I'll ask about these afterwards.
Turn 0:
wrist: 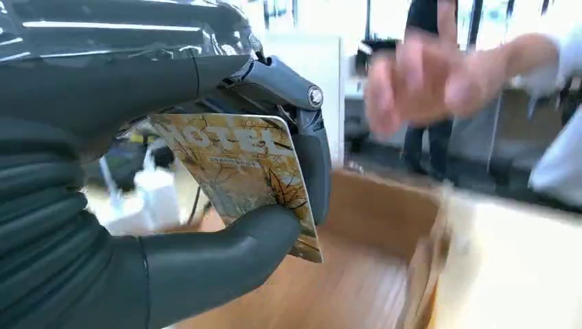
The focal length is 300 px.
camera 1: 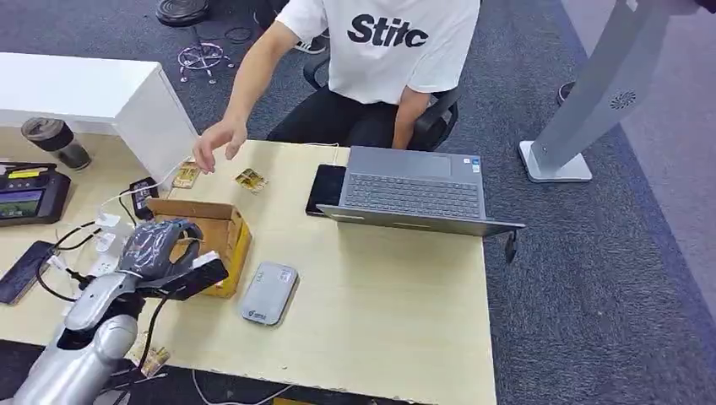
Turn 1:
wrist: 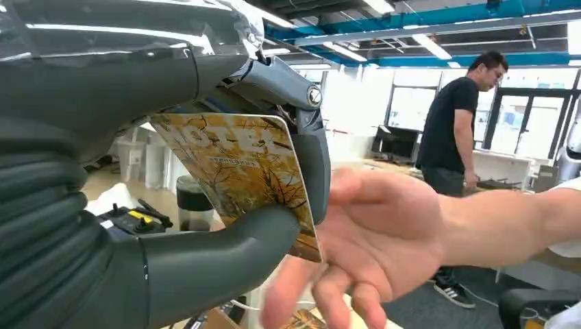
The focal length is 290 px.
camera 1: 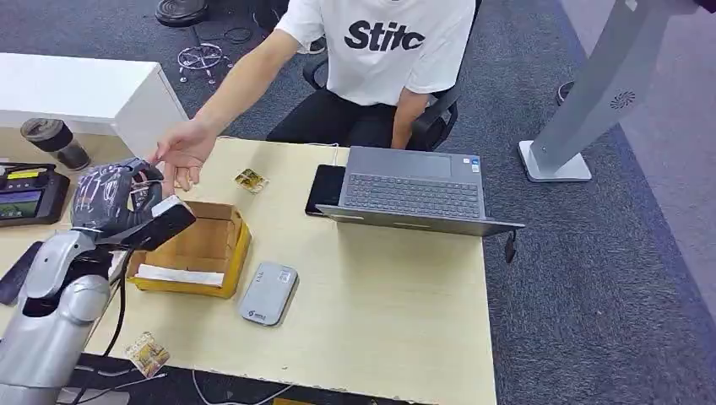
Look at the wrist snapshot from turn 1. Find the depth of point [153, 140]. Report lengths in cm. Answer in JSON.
{"result_cm": 96.0}

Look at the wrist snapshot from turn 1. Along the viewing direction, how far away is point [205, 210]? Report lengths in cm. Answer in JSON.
{"result_cm": 64.2}

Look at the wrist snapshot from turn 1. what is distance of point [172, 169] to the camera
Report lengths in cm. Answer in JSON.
{"result_cm": 95.3}

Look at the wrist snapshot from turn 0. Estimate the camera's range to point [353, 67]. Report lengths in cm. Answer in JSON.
{"result_cm": 291.4}

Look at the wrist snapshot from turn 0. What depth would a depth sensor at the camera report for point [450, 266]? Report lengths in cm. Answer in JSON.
{"result_cm": 31.0}

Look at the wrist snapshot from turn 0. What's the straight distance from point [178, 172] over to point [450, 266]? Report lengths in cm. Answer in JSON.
{"result_cm": 52.6}

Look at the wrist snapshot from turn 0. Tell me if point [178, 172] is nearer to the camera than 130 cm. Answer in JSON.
{"result": true}

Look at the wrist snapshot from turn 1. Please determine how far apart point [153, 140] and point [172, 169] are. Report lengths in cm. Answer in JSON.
{"result_cm": 11.7}

